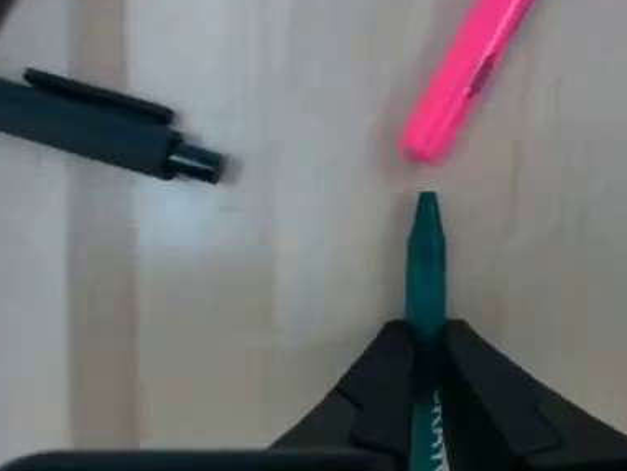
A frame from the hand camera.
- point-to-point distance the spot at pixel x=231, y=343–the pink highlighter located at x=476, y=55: 7.0 cm
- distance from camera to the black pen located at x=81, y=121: 9.9 cm
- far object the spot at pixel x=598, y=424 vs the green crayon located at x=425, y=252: the green crayon located at x=425, y=252
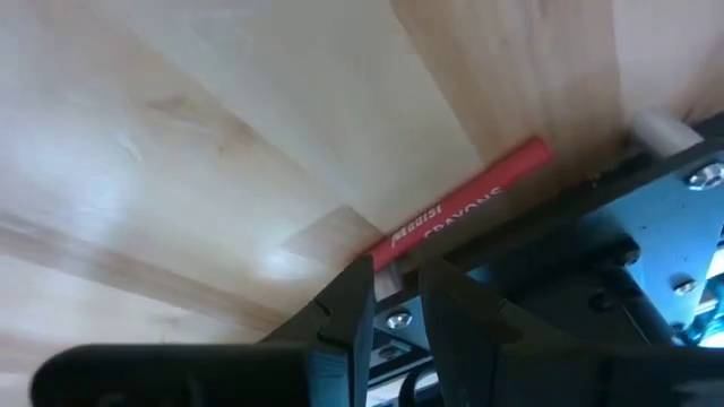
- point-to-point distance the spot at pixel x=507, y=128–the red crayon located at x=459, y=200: 2.9 cm
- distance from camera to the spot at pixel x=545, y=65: 9.7 cm
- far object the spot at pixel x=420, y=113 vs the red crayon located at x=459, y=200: the red crayon located at x=459, y=200
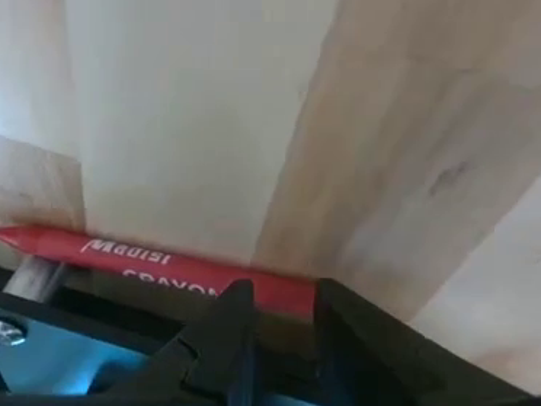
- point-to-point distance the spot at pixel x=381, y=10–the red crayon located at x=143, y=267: 8.2 cm
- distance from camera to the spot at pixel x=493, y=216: 9.6 cm
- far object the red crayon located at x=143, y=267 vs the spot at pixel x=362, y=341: the red crayon located at x=143, y=267
